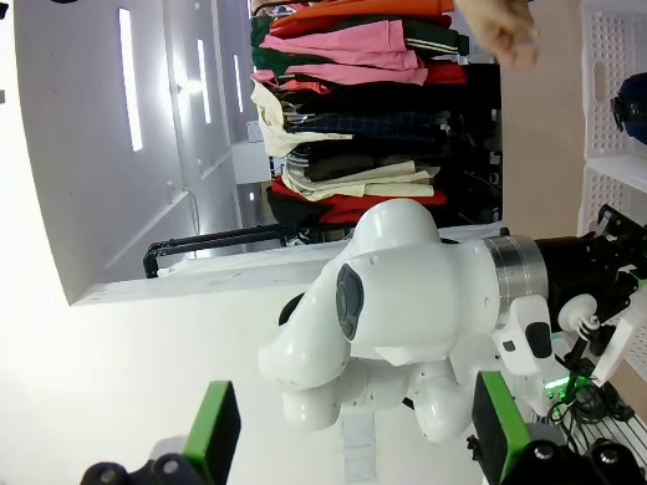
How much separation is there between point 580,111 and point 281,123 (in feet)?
4.485

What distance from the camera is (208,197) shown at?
437.0cm

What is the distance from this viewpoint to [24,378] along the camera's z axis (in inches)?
81.43

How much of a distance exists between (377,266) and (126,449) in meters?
2.457

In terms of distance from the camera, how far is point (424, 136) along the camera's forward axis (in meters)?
1.807

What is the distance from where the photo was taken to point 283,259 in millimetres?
2108

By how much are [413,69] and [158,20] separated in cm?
258.5

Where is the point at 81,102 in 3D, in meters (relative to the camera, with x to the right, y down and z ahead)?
(-1.309, -0.755, 2.116)

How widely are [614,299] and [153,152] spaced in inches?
126.50

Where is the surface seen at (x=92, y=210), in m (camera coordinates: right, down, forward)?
(-1.254, -0.178, 2.233)

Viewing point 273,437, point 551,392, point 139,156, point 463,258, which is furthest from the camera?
point 139,156

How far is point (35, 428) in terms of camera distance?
2194mm

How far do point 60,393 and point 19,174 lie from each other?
1.192m

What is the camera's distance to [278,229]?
6.981ft

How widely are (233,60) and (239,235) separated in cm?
388.8

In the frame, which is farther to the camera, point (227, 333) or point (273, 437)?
point (273, 437)

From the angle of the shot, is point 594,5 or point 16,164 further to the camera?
point 16,164

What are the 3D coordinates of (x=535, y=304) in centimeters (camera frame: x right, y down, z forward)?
(17.9, 5.2, 35.1)

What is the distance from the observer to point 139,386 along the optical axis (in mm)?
2037

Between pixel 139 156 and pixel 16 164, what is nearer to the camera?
pixel 16 164

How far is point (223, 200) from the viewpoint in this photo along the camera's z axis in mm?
4850

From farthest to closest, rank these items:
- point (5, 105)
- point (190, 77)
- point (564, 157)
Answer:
point (190, 77)
point (5, 105)
point (564, 157)

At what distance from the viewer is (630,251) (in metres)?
0.373
